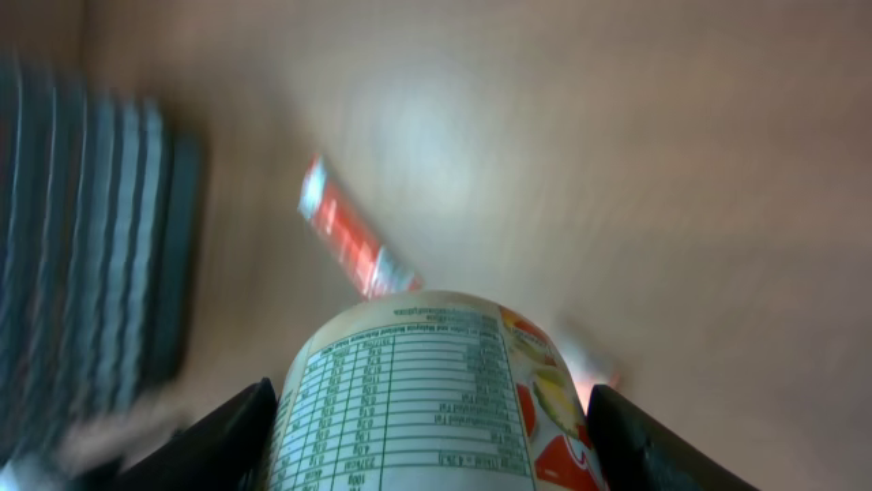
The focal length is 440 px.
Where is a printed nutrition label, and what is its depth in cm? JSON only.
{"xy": [403, 422], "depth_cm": 6.5}
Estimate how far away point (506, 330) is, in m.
0.083
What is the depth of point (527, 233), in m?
0.279
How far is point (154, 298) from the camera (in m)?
0.481
